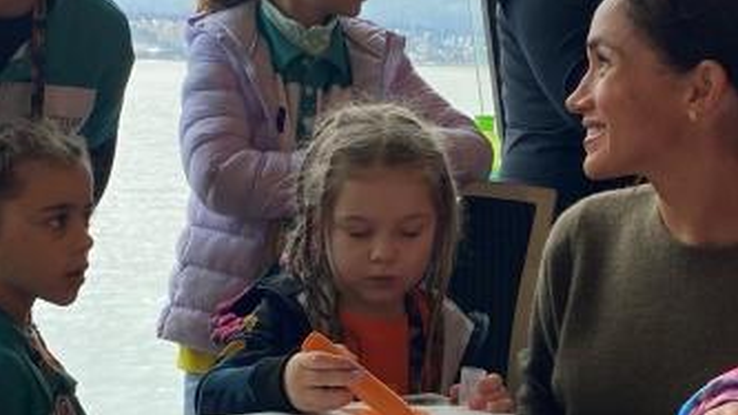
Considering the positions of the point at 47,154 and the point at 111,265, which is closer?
the point at 47,154

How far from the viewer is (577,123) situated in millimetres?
2228

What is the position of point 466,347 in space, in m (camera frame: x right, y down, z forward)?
(0.13, 0.18, 1.82)

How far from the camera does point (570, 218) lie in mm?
1633

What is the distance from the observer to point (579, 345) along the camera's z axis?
1555mm

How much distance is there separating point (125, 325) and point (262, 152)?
129 cm

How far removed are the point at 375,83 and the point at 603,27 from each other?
2.70 ft

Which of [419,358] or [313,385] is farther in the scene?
[419,358]

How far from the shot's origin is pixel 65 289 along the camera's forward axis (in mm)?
1698

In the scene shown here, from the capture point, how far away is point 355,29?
2.37 meters

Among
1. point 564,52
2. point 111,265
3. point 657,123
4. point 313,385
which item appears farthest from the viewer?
point 111,265

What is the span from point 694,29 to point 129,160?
6.94 feet

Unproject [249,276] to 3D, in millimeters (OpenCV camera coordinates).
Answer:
(-187, 107, 2162)

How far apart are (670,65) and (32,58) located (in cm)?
85

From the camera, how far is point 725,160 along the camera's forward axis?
1.51 m

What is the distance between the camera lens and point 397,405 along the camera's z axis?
1235 millimetres

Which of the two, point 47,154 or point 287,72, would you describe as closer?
point 47,154

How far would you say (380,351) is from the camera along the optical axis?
1703 millimetres

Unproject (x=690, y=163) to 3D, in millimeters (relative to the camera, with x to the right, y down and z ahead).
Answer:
(346, -47, 1515)

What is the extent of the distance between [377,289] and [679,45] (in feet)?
1.53

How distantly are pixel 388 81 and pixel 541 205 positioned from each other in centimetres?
48

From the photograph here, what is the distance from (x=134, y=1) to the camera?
2798mm

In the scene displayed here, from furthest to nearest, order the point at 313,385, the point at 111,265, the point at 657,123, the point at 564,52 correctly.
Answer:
the point at 111,265 → the point at 564,52 → the point at 657,123 → the point at 313,385
